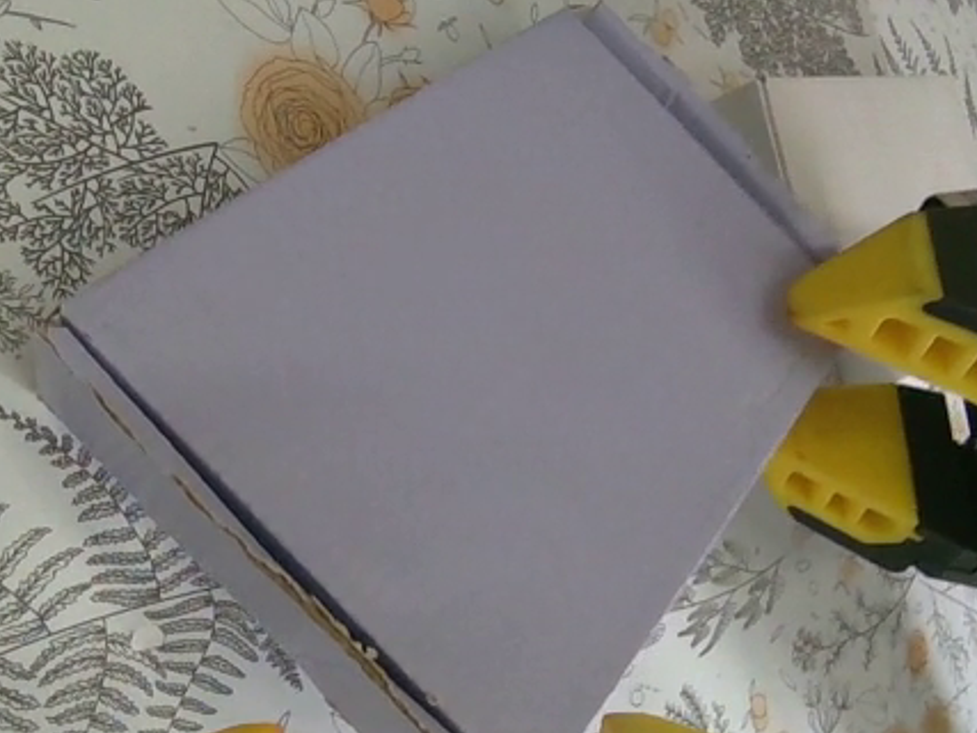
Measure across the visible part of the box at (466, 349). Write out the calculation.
True size ~ 12.3 cm
Edges: (294, 168), (685, 580)
Size in pixels = sqrt((685 - 294)**2 + (580 - 168)**2) = 568 px
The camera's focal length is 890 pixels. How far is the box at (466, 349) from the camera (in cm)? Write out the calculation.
Distance = focal length * true size / size in pixels = 890 * 12.3 / 568 = 19.3 cm
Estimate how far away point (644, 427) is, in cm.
20.7
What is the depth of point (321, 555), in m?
0.162
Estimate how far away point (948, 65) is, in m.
0.527
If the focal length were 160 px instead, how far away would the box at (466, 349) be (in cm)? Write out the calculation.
Distance = focal length * true size / size in pixels = 160 * 12.3 / 568 = 3.5 cm
